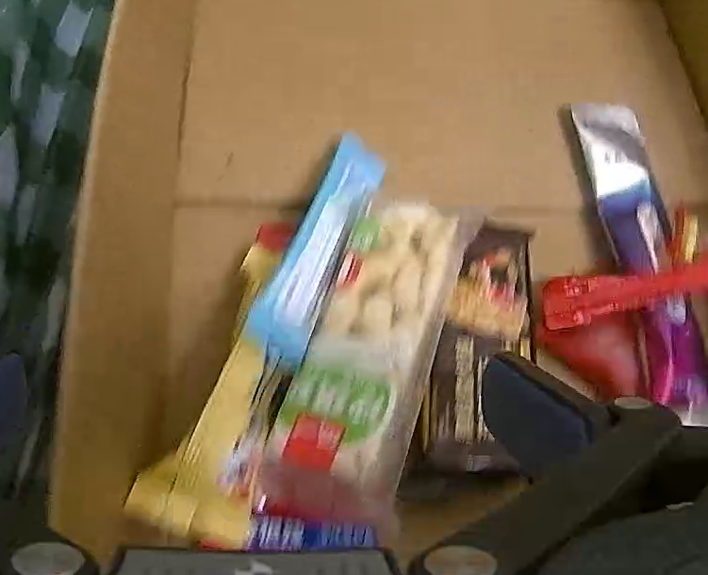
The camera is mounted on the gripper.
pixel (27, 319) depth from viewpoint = 0.286m
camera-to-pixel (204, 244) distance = 0.288m
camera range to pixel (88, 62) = 0.344m
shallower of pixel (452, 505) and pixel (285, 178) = Pixel (452, 505)
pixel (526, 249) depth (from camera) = 0.289m
